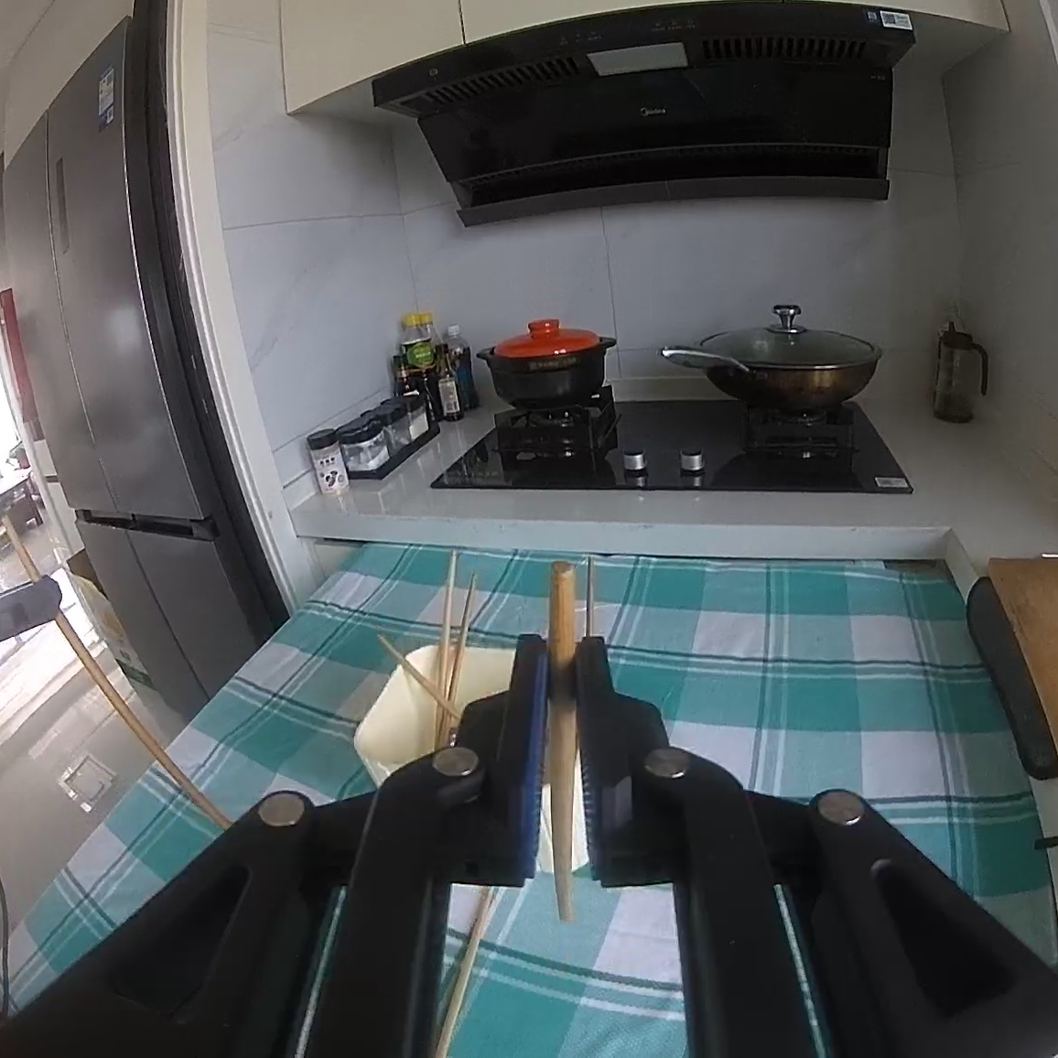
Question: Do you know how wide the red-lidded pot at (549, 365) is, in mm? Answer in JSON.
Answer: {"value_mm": 212}

